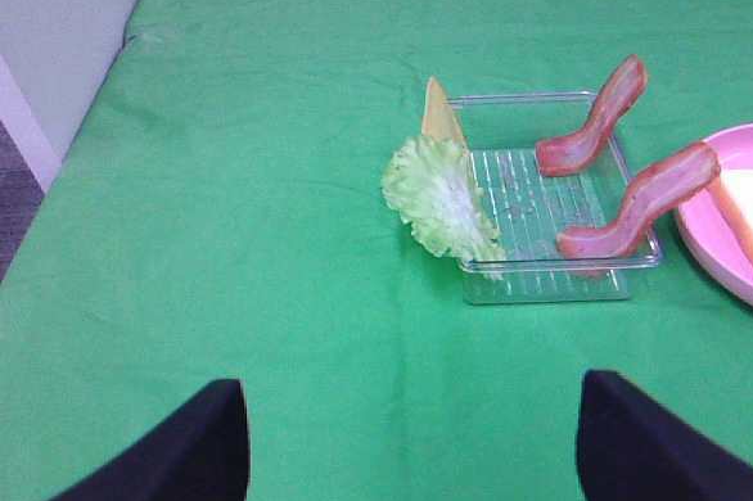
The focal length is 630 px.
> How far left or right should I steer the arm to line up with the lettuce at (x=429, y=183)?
Right 2.0 cm
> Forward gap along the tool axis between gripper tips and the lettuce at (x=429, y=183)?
~32.9 cm
